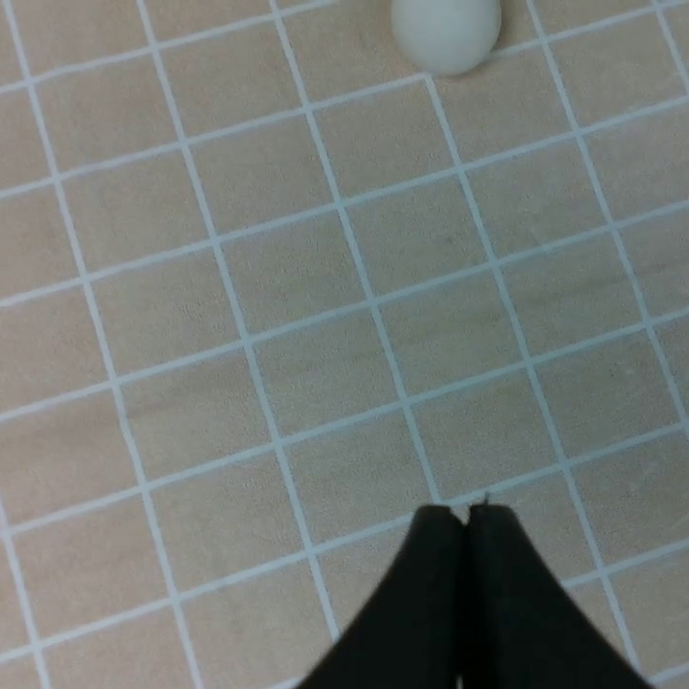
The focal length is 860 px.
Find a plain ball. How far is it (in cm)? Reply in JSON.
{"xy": [447, 30], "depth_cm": 30.3}
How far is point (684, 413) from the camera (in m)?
0.317
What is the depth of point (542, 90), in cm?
33.4
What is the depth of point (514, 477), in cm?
30.9
